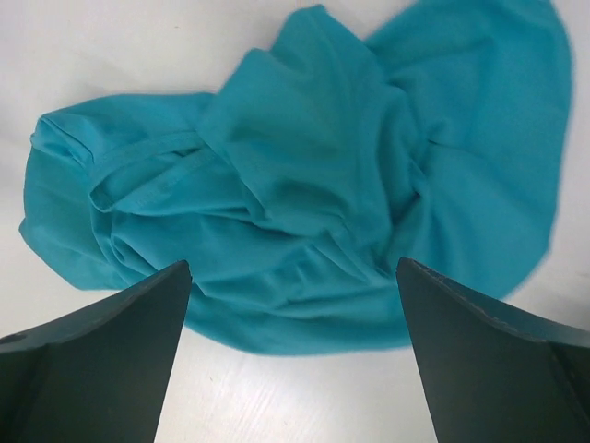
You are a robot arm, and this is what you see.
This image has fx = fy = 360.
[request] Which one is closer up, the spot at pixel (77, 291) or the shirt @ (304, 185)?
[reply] The shirt @ (304, 185).
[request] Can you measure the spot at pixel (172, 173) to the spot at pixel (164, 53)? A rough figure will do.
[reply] 104 mm.
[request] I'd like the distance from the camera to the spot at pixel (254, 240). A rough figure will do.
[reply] 300 mm.
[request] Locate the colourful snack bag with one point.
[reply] I can't find the colourful snack bag in this picture.
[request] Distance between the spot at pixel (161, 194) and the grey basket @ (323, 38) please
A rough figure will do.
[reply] I don't see a grey basket.
